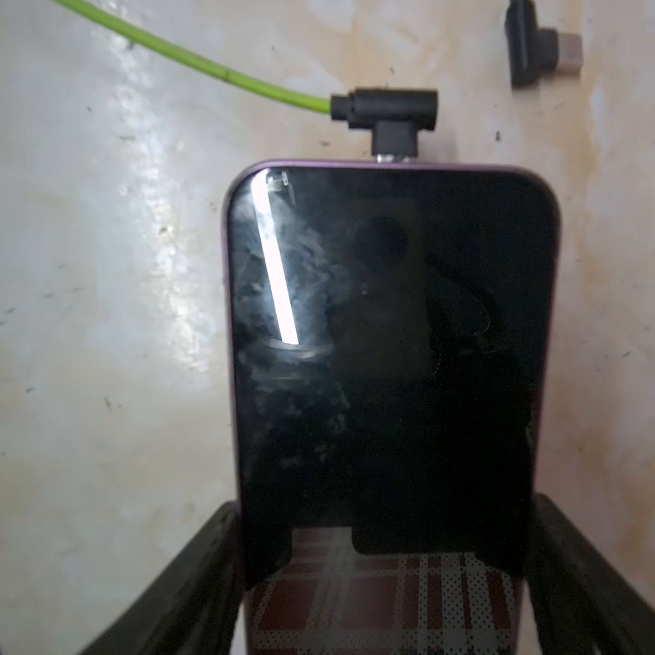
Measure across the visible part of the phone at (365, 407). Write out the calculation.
True span ~ 7.0 cm
Edge pixels: (233, 405), (537, 410)
Apparent span = sqrt((537 - 233)**2 + (410 - 405)**2) = 304 px
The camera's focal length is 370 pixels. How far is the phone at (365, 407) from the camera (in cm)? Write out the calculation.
Distance from the camera = focal length * true span / apparent span = 370 * 7.0 / 304 = 8.5 cm
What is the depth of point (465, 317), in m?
0.081
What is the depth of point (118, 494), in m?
0.104
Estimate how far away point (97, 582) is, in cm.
10.7
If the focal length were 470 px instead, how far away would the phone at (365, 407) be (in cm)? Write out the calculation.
Distance from the camera = focal length * true span / apparent span = 470 * 7.0 / 304 = 10.8 cm
